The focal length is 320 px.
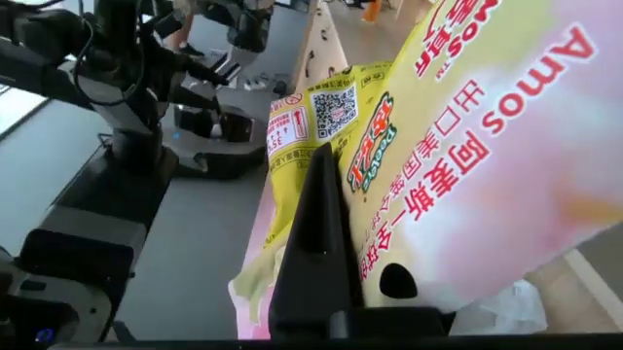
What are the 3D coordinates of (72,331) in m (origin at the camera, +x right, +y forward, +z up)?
(-0.307, 0.407, -0.204)

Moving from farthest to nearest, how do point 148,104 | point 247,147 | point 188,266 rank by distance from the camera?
point 247,147, point 188,266, point 148,104

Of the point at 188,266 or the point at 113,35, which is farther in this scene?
the point at 188,266

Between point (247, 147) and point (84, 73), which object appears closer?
point (84, 73)

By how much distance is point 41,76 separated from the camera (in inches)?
19.98

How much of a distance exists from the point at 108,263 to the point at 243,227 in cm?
107.3

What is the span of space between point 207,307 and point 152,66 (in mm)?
983

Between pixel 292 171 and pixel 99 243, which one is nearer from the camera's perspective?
pixel 292 171

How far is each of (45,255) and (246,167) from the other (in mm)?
1425

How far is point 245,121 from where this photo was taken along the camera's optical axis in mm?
1952

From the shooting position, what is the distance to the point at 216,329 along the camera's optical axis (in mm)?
1154

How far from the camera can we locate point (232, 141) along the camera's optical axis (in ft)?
6.595

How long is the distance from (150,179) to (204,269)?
829mm

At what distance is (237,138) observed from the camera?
1.979m

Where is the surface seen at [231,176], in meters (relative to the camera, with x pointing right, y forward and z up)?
(-0.448, 1.820, -0.012)

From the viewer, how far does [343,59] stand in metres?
0.953

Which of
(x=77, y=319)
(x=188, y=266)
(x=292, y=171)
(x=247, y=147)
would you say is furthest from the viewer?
(x=247, y=147)

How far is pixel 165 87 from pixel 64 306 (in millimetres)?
360

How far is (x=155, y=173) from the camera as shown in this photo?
24.59 inches

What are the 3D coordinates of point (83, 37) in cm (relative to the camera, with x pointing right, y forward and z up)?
(-34.1, 47.4, 20.8)

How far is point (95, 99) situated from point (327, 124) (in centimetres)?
53.1

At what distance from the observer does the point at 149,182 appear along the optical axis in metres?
0.604

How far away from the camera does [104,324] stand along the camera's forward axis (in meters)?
0.427
